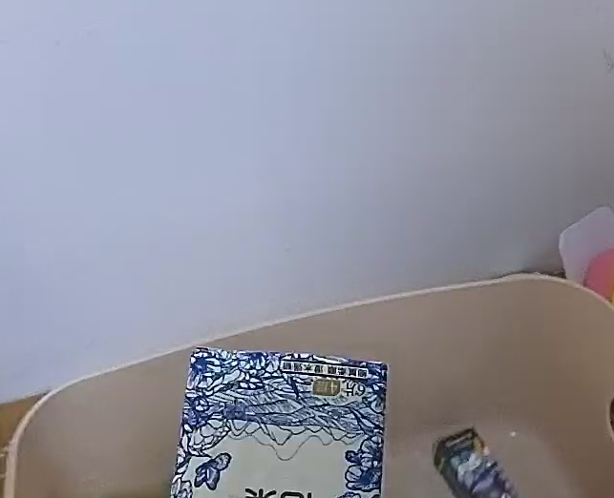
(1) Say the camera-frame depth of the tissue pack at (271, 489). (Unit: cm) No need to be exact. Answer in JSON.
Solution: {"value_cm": 13}
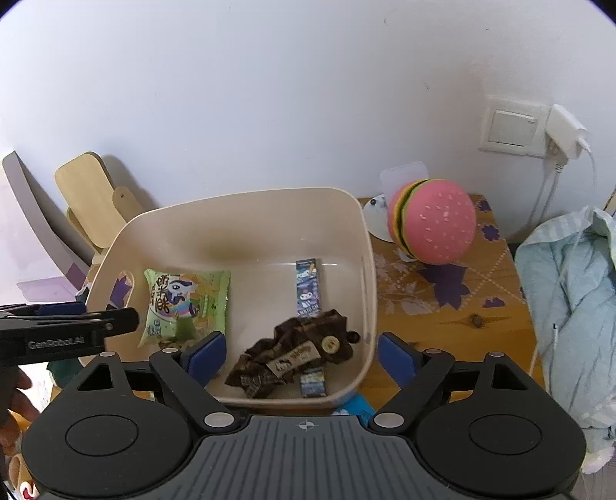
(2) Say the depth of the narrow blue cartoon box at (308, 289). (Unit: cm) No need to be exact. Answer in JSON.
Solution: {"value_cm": 33}
